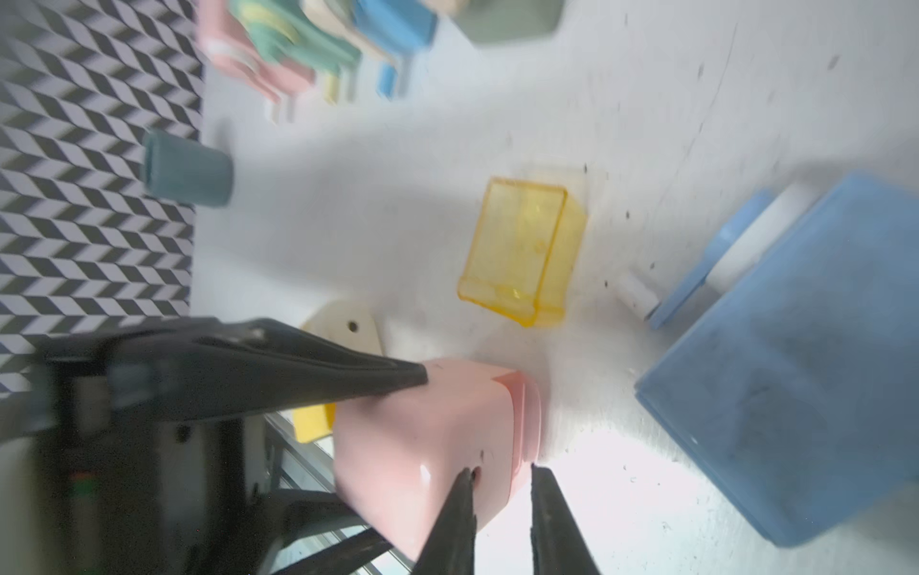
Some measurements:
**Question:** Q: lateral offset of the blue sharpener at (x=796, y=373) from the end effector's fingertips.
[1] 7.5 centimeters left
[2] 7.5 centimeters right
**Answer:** 2

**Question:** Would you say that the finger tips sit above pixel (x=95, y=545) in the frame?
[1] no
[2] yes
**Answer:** 2

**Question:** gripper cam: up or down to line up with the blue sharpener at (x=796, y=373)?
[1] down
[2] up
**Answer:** 2

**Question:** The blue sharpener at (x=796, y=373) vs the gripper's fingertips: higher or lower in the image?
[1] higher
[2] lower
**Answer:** 1

